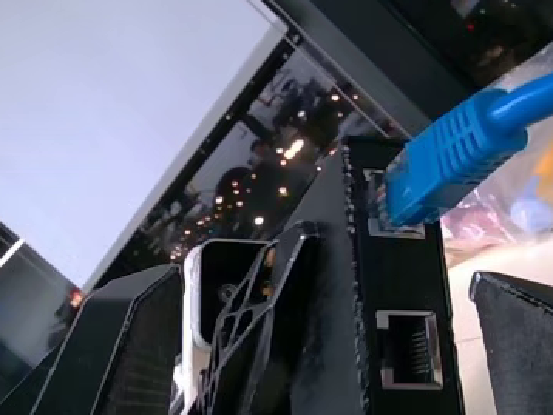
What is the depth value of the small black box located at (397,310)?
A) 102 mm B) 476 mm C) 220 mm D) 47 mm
A
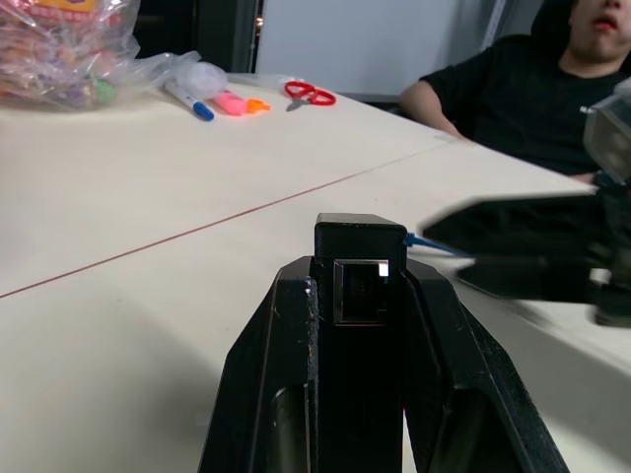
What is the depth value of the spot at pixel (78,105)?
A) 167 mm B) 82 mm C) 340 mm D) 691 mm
C
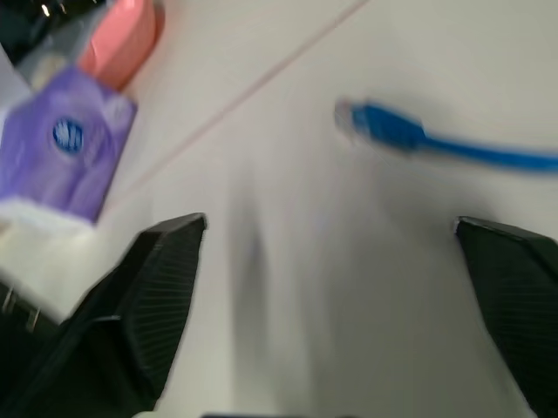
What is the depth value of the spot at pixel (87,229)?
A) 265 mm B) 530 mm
A
